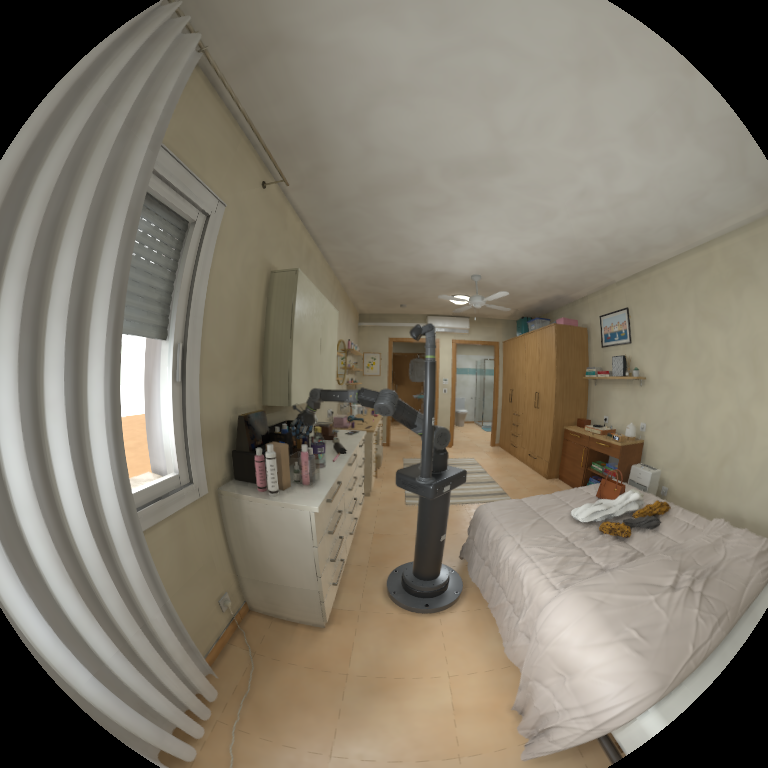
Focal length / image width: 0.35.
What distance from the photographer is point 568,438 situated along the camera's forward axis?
2826 mm

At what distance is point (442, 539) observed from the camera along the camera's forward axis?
49.67 inches

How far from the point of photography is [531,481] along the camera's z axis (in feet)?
9.86

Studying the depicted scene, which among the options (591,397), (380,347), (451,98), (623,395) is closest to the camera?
(451,98)

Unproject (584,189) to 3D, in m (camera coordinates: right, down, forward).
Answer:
(1.282, -1.244, 1.040)

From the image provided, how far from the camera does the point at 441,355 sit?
4.96m

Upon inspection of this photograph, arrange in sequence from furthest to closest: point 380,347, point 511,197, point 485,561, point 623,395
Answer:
point 380,347 → point 623,395 → point 511,197 → point 485,561

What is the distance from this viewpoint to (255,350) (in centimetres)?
135.8

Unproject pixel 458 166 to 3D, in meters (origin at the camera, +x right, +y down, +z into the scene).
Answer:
(0.433, -1.265, 1.154)

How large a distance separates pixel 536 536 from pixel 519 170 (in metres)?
2.04

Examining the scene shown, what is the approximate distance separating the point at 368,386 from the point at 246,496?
412.2cm

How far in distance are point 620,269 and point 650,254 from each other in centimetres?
49.1

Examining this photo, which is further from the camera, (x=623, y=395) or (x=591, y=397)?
(x=591, y=397)

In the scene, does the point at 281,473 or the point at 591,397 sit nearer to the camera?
the point at 281,473

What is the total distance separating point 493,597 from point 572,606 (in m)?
0.61

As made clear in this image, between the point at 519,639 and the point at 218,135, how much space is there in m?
2.52

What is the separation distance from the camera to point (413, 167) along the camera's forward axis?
3.961ft

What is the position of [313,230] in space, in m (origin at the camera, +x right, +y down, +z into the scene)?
(-0.599, -1.305, 1.966)

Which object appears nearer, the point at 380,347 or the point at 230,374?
the point at 230,374

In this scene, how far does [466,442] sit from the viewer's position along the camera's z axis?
537.9cm

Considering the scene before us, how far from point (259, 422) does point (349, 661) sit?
50.51 inches

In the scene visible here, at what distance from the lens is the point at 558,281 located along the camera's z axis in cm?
263.2

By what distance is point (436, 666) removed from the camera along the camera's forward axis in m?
0.71
